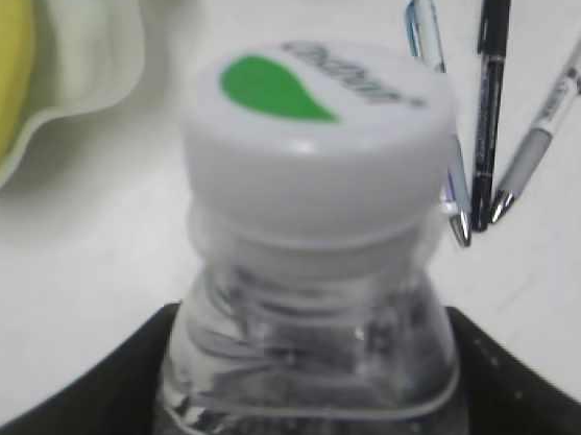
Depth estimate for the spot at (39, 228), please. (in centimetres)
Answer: 25.2
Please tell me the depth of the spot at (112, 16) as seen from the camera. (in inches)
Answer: 10.5
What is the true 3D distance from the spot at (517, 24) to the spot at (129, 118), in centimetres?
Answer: 22.1
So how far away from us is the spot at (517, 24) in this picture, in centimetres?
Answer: 28.9
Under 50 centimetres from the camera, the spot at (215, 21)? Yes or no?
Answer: Yes
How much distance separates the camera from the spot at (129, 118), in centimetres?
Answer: 26.7
